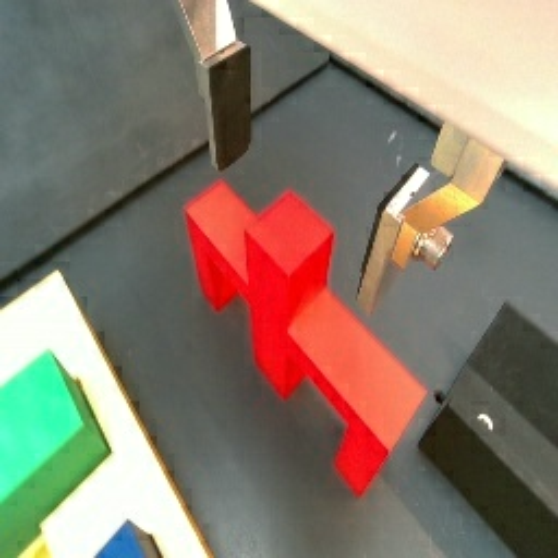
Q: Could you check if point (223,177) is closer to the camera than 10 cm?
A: No.
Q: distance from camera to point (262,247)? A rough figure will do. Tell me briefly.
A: I'd say 15 cm.
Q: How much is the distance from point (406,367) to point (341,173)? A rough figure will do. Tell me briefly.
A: It comes to 16 cm.
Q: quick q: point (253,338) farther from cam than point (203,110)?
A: No.
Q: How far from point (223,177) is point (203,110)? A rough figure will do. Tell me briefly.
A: Roughly 6 cm.
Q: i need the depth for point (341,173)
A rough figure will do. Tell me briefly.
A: Estimated at 33 cm.
